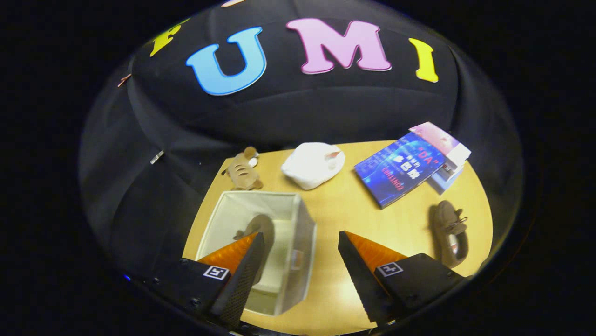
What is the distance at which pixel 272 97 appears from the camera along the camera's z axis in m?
0.525

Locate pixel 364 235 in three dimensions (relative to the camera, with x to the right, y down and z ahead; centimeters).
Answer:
(16.1, 18.2, 34.1)

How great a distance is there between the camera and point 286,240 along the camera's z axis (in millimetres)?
374

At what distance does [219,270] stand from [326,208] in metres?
0.389

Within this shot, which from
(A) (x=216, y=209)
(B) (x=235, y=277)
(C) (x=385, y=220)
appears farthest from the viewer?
(C) (x=385, y=220)

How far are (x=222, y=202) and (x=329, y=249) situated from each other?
292mm

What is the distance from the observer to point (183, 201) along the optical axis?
0.768 m

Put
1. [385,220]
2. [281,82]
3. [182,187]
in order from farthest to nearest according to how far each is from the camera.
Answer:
[182,187] → [281,82] → [385,220]

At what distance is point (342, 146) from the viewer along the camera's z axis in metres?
0.623

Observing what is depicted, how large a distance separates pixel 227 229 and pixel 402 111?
83.6 centimetres

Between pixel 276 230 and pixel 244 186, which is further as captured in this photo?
pixel 244 186

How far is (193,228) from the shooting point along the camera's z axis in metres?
0.498

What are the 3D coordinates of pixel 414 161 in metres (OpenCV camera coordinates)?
(0.337, -0.044, 0.366)

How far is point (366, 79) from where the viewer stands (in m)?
0.445

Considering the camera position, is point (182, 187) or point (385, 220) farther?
point (182, 187)

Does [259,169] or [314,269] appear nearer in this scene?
[314,269]

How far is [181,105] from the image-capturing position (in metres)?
0.497

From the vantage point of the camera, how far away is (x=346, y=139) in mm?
683

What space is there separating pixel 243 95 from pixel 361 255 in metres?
0.666

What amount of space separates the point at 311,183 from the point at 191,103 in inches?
27.44

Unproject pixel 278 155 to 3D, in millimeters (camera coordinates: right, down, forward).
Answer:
(-108, -97, 670)

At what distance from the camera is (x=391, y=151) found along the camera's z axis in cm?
42.9

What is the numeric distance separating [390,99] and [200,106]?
2.807ft
